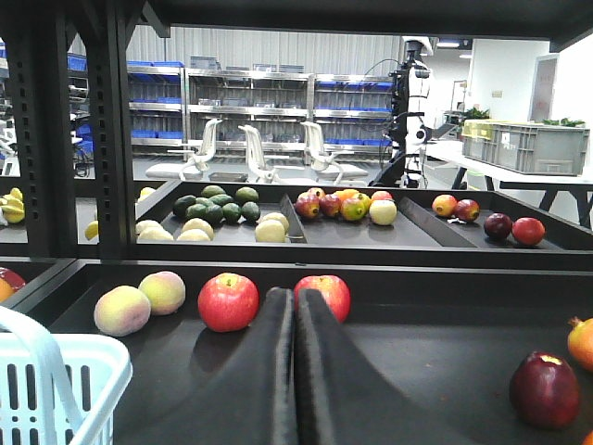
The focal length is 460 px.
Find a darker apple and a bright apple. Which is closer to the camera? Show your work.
Darker apple: pixel (528, 229), depth ≈ 120.5 cm
Bright apple: pixel (229, 296), depth ≈ 71.5 cm
Compare the depths: 71.5 < 120.5
Answer: bright apple
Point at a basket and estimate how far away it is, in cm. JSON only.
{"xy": [38, 357], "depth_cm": 26.2}
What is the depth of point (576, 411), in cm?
52.5
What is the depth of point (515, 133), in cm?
216.5
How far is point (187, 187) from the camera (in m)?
1.60
